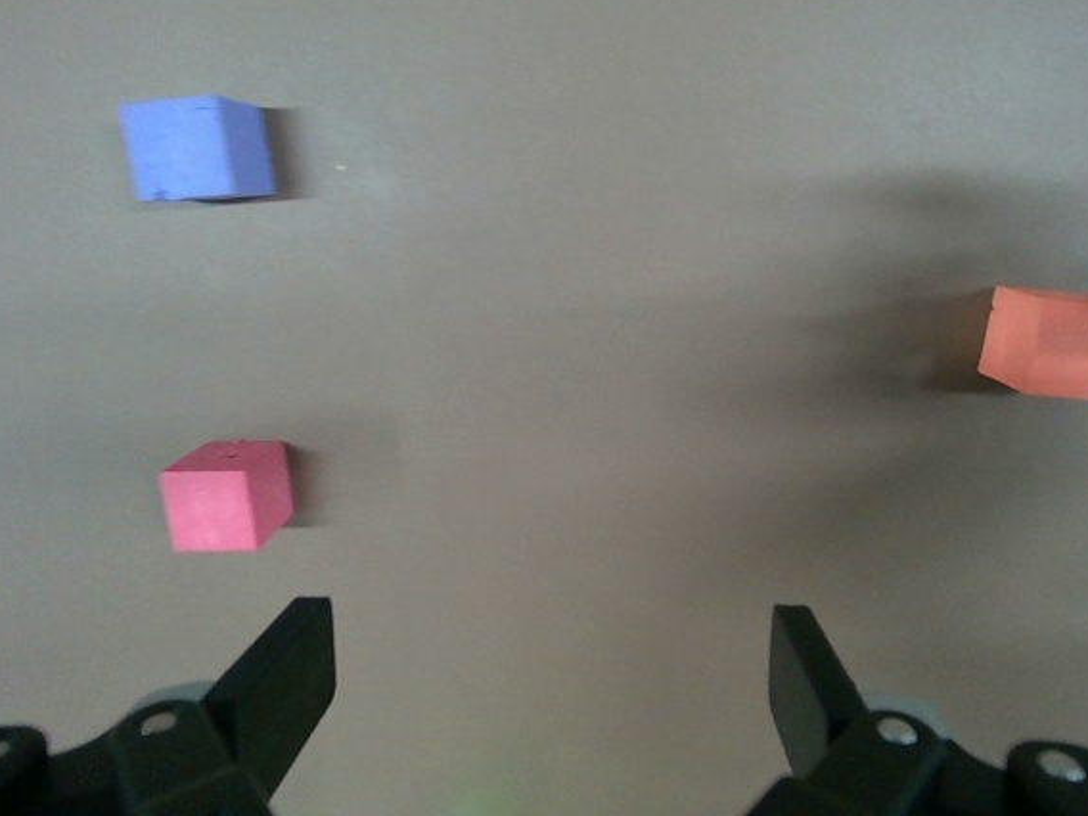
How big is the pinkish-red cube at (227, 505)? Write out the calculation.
Physical size ≈ 8.0 cm
Opposite edges: (227, 441), (227, 550)
Apparent size = 550 - 441 = 109 px
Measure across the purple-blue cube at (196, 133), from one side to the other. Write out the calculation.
Physical size ≈ 6.3 cm
Opposite edges: (194, 95), (202, 202)
Apparent size = √((202 - 194)² + (202 - 95)²) = 107 px
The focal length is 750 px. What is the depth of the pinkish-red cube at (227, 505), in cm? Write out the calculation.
Depth = focal length × physical size / apparent size = 750 × 8.0 / 109 = 55.0 cm
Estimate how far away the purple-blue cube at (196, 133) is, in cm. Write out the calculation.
Depth = focal length × physical size / apparent size = 750 × 6.3 / 107 = 44.2 cm
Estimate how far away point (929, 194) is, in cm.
50.2
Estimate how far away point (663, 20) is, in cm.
48.1
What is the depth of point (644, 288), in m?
0.521
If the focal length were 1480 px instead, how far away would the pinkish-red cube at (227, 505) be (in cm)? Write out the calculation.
Depth = focal length × physical size / apparent size = 1480 × 8.0 / 109 = 108.6 cm
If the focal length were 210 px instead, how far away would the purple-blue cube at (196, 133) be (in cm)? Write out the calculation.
Depth = focal length × physical size / apparent size = 210 × 6.3 / 107 = 12.4 cm
